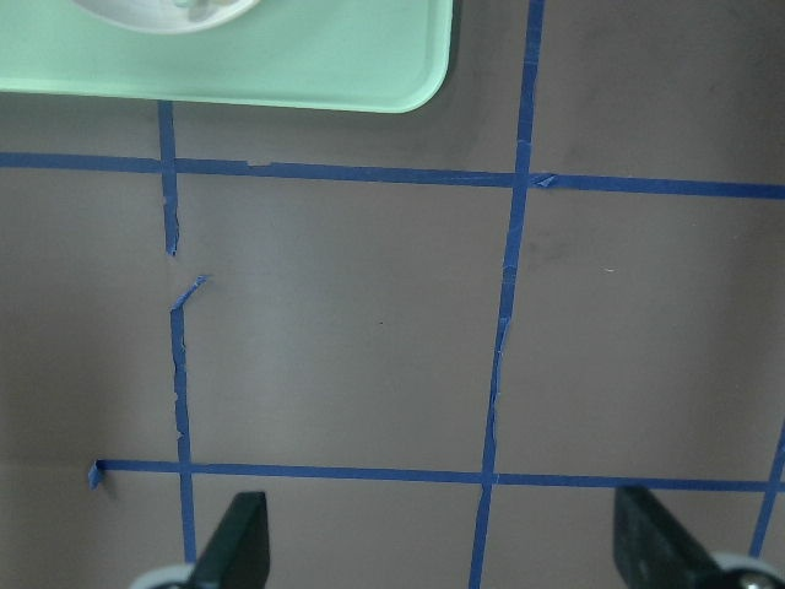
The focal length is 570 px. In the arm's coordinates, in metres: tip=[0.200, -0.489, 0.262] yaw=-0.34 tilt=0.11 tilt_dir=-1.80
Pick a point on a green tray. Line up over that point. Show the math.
Green tray: at (374, 55)
Spot straight below the gripper: (409, 298)
Gap right in the picture: about -0.020 m
Gap up in the picture: about 0.167 m
Picture right, in the arm's axes = (cos(yaw), sin(yaw)) = (cos(-0.34), sin(-0.34)) = (0.943, -0.333)
Picture up, in the arm's axes = (-sin(yaw), cos(yaw)) = (0.333, 0.943)
Move = gap right * picture right + gap up * picture up = -0.020 * (0.943, -0.333) + 0.167 * (0.333, 0.943) = (0.037, 0.164) m
New position = tip + move = (0.200, -0.489) + (0.037, 0.164) = (0.237, -0.325) m
Distance to move = sqrt(0.037^2 + 0.164^2) = 0.168 m
Lined up before the move (within 0.02 m)? 0.168 >= 0.02, so no
